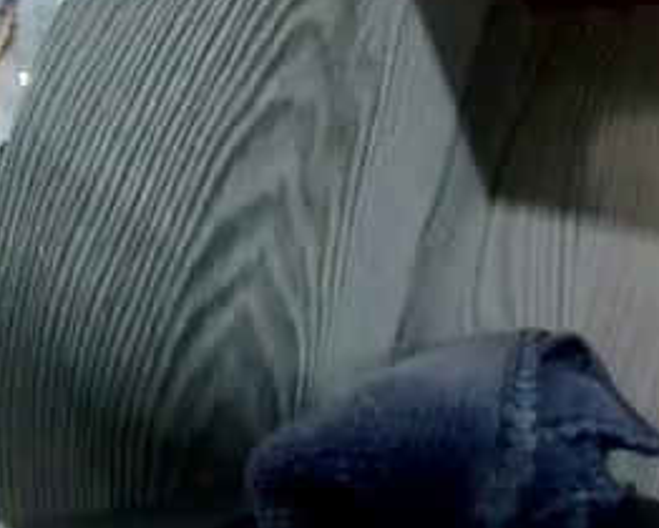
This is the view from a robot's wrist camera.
What is the true 3D distance from point (237,255) to point (353,308)?
Best guess: 3.7cm.
What is the true 3D distance from point (210,260) to point (526,466)?
Best guess: 7.3cm.
What is the true 3D distance from point (313,237) to point (398,51)?
Best guess: 5.5cm.
